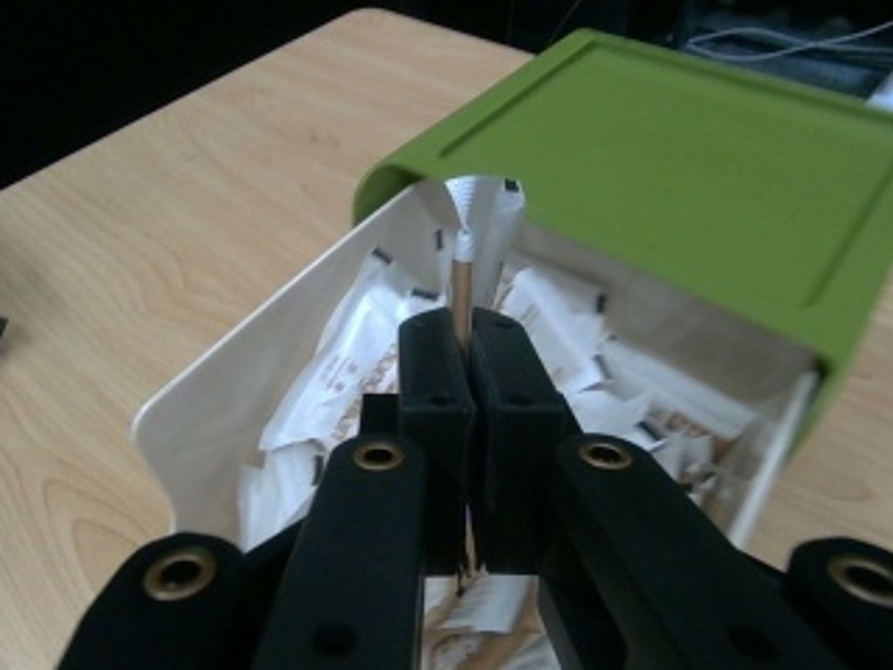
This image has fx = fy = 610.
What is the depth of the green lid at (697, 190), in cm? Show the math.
Real size ≈ 13.5 cm
Edges: (470, 105), (891, 262)
Size in the image = √((891 - 470)² + (262 - 105)²) = 449 px
Distance from the camera = focal length · real size / size in the image = 610 · 13.5 / 449 = 18.3 cm
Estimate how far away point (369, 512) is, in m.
0.063
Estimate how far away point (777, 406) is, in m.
0.162
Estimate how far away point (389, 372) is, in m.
0.202
